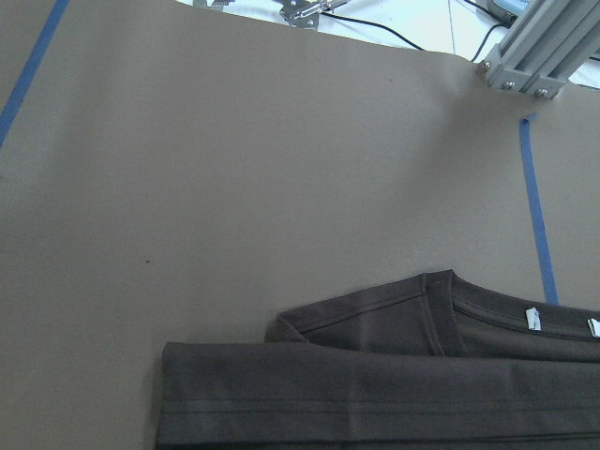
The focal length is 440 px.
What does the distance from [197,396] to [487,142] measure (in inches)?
11.79

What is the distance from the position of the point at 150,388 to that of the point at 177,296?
0.054 metres

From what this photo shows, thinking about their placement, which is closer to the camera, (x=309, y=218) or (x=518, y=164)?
(x=309, y=218)

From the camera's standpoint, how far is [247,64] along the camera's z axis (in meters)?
0.358

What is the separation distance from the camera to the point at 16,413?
0.228 m

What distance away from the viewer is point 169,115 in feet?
1.060

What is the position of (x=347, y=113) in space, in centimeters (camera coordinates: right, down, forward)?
(3.8, -9.2, 35.5)

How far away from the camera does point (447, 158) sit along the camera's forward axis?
35.3cm

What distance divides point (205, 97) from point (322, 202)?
0.123 m

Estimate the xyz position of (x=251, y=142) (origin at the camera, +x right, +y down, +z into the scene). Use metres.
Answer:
(-0.036, -0.064, 0.327)

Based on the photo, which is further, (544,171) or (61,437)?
(544,171)

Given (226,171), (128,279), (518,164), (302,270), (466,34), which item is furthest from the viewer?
(466,34)

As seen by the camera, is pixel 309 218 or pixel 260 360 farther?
pixel 309 218

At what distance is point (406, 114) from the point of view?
36.6cm

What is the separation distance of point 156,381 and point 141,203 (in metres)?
0.114

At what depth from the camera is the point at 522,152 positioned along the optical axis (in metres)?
0.371

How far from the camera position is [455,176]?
0.347 m

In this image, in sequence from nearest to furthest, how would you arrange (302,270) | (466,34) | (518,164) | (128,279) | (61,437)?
(61,437), (128,279), (302,270), (518,164), (466,34)

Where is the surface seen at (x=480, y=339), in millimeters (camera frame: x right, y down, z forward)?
(120, 75, 291)

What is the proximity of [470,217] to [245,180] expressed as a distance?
17.2 cm

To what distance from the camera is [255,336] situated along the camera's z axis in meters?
0.268

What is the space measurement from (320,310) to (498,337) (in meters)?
0.124

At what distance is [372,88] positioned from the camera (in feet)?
1.220
